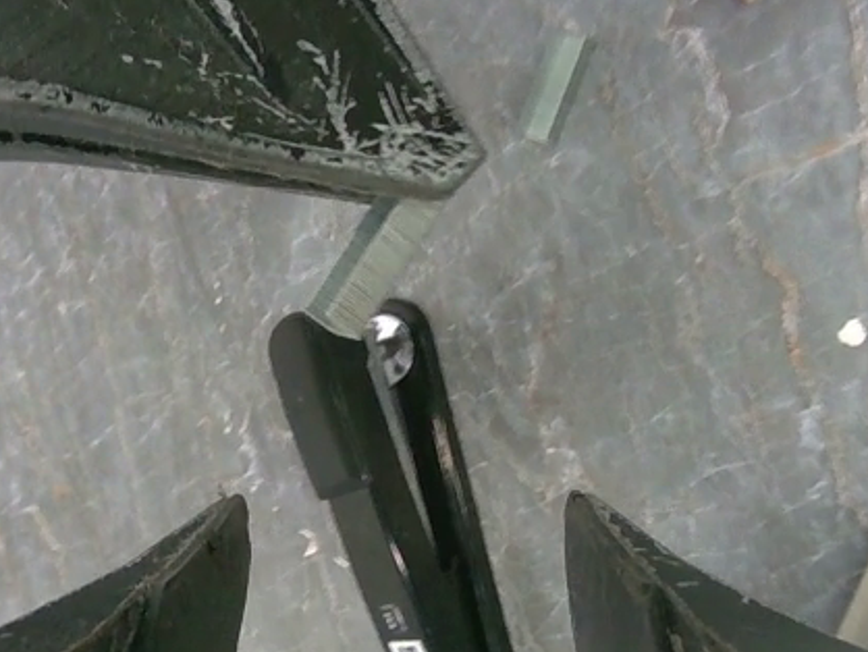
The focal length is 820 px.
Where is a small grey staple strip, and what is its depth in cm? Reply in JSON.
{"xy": [567, 52], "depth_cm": 27.7}
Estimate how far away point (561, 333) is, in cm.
28.3
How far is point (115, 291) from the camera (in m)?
0.43
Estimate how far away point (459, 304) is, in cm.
30.6
